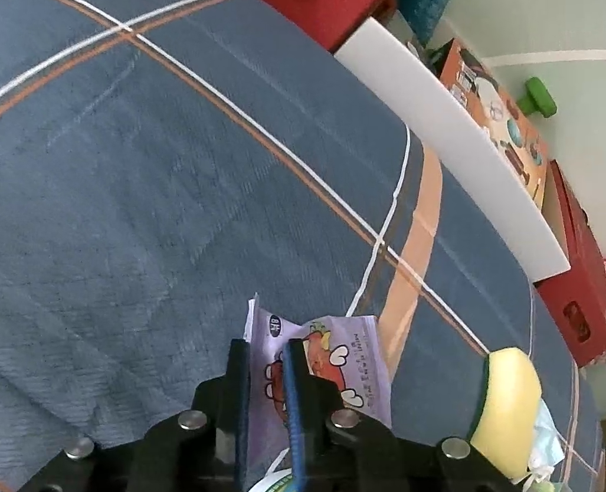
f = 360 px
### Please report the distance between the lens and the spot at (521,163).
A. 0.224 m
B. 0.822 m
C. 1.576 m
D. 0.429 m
D

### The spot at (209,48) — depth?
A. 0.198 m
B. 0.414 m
A

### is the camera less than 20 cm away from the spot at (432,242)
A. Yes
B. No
B

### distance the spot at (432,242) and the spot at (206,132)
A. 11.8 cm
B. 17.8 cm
B

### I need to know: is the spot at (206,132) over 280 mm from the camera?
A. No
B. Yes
A

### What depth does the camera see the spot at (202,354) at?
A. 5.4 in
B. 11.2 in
A

